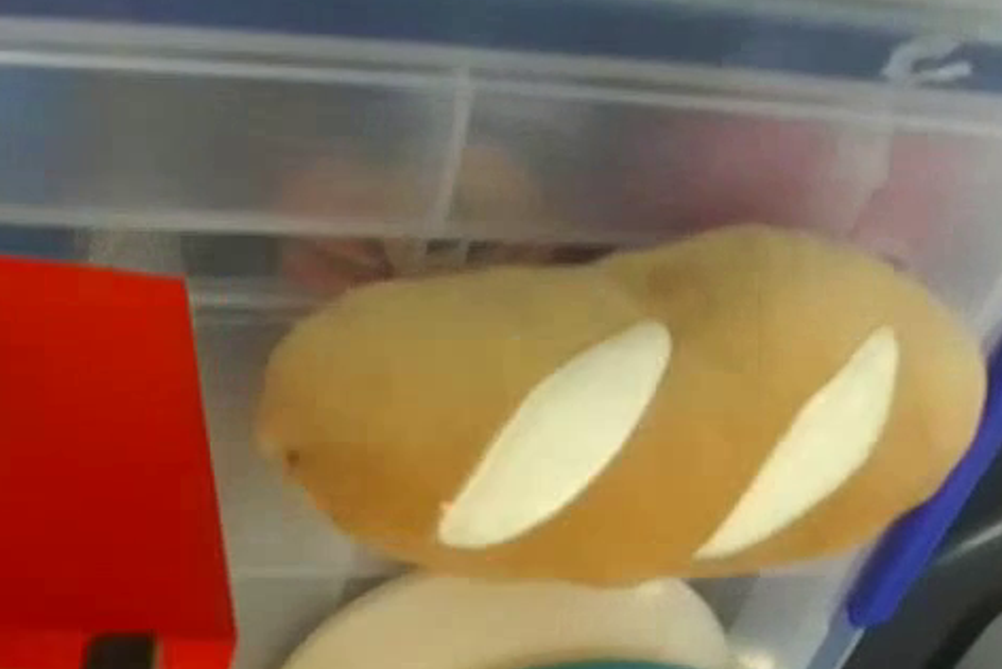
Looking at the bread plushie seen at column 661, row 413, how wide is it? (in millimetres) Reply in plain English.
In reality, the bread plushie seen at column 661, row 413 is 56mm wide.
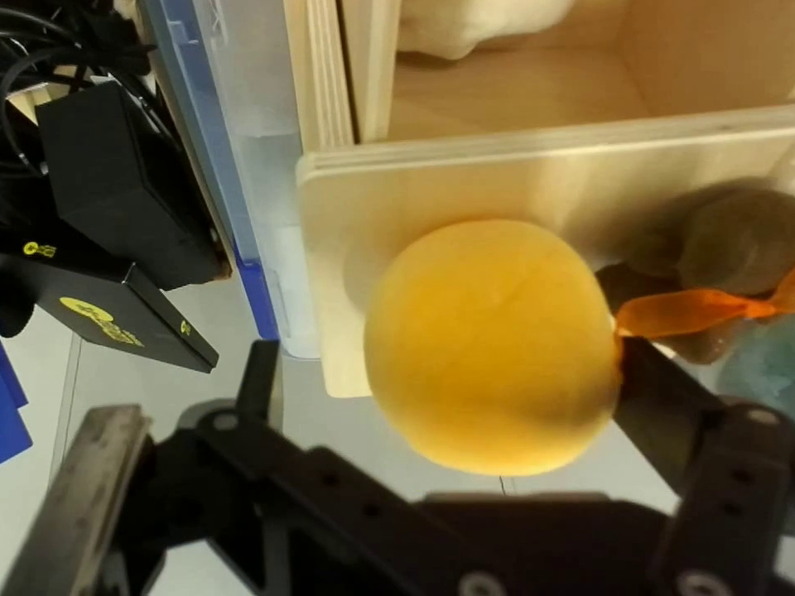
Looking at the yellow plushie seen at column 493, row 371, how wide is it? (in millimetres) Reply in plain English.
In reality, the yellow plushie seen at column 493, row 371 is 62mm wide.
